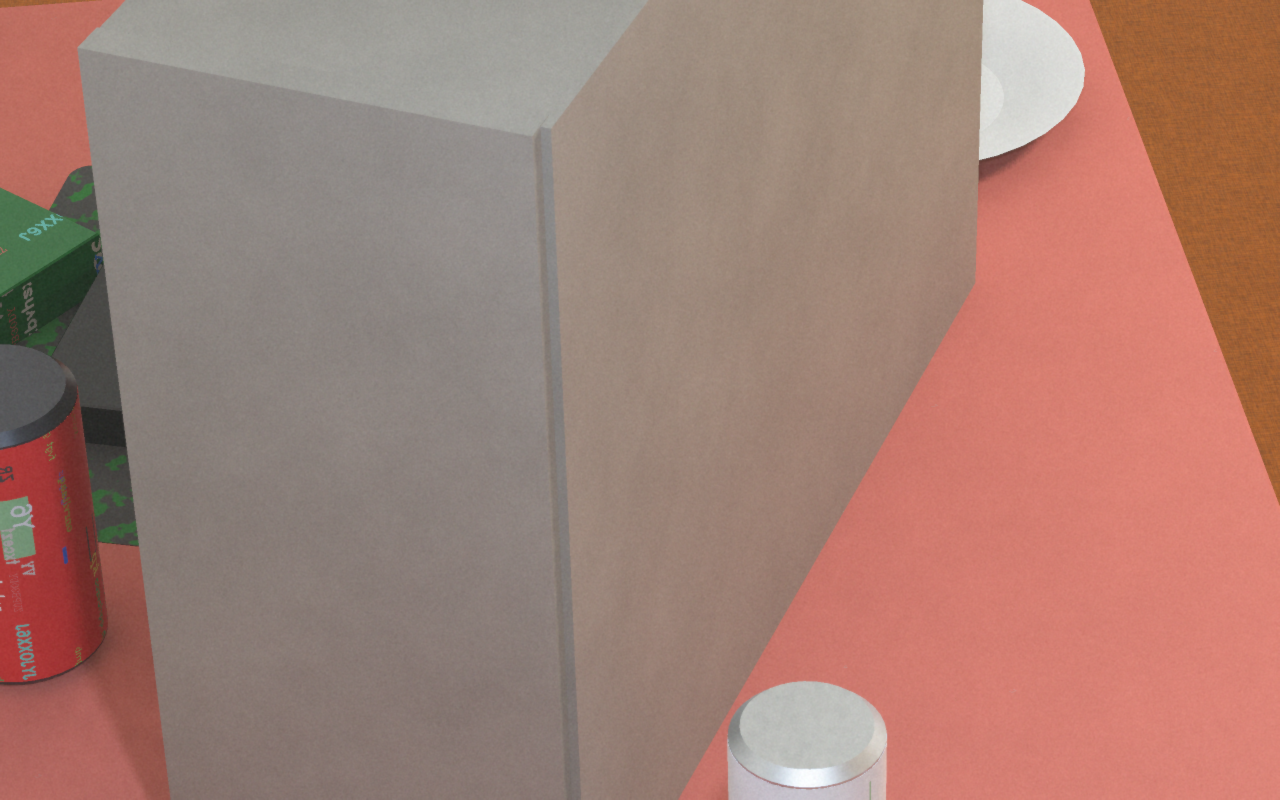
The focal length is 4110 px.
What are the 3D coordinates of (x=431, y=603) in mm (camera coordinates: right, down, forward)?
(-71, 69, 1390)

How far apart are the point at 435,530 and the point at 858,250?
1.014 ft

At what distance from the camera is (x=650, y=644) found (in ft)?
4.809

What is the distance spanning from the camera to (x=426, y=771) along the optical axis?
1438 mm

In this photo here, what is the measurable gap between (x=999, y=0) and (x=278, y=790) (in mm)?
666

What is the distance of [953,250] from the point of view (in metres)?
1.758

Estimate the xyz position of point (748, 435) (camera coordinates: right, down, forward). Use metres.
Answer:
(0.040, 0.013, 1.528)

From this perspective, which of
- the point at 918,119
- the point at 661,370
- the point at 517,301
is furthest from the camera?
the point at 918,119

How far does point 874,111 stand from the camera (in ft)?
5.246

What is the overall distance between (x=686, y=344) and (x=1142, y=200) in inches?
18.73

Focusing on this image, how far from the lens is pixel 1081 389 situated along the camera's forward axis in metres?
1.740

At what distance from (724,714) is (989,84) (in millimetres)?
467

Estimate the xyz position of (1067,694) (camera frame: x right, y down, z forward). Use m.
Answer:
(0.165, 0.113, 1.581)

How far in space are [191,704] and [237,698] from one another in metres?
0.021

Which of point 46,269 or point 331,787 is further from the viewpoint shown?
point 46,269

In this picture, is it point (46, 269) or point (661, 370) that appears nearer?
point (661, 370)

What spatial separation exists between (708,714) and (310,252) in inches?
12.36

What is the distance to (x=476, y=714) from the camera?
1413 mm

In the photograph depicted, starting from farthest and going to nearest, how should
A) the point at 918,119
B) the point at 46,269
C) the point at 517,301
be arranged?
1. the point at 46,269
2. the point at 918,119
3. the point at 517,301

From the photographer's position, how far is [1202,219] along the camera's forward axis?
3.380 metres

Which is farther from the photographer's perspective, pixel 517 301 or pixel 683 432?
pixel 683 432

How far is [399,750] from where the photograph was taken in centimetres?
143.7

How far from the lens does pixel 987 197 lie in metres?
1.860
